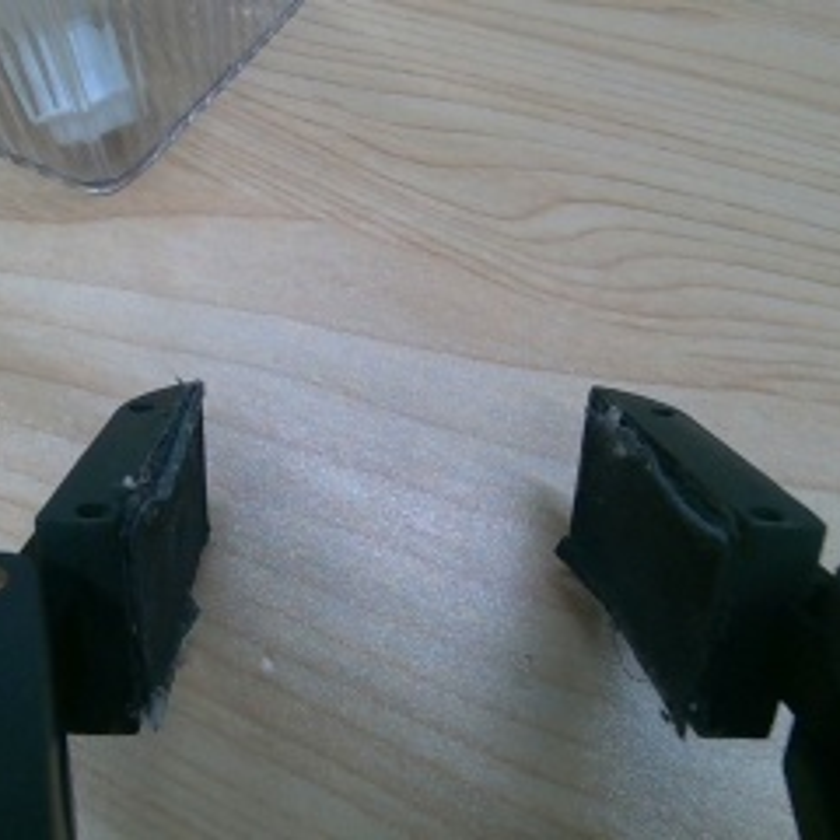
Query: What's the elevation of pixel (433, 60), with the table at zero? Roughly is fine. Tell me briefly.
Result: Measured up from the table, pixel (433, 60) is at 0 cm.
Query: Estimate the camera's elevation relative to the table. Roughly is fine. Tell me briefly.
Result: The camera is 10 cm above the table.
